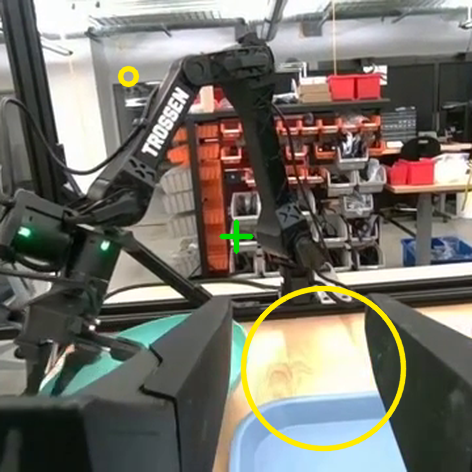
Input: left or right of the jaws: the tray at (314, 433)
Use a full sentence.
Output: Aligning the TCP with the tray at (314, 433) requires a shift to the right.
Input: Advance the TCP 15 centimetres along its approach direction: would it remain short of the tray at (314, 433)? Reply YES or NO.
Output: YES
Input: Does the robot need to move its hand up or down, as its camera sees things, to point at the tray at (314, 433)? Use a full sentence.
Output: Judging by the wrist camera, the tool tip reaches alignment with the tray at (314, 433) by moving down.
